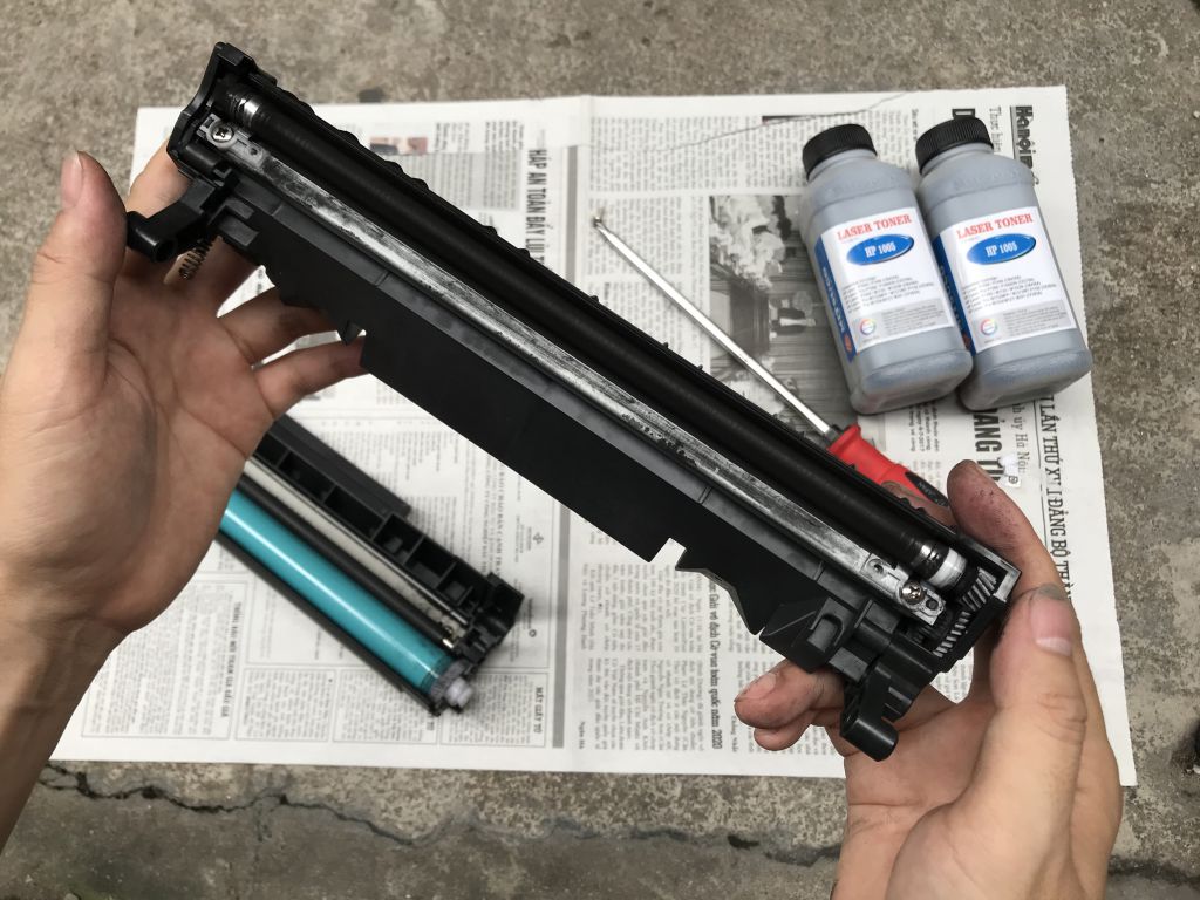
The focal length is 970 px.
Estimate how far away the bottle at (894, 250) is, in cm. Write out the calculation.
Endpoints: (835, 127), (918, 405)
Real size ≈ 16.8 cm
Size in pixels = √((918 - 835)² + (405 - 127)²) = 290 px
Distance = focal length · real size / size in pixels = 970 · 16.8 / 290 = 56.2 cm
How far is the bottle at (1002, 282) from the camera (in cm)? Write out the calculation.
Endpoints: (972, 115), (1029, 400)
Real size ≈ 16.8 cm
Size in pixels = √((1029 - 972)² + (400 - 115)²) = 291 px
Distance = focal length · real size / size in pixels = 970 · 16.8 / 291 = 56.0 cm
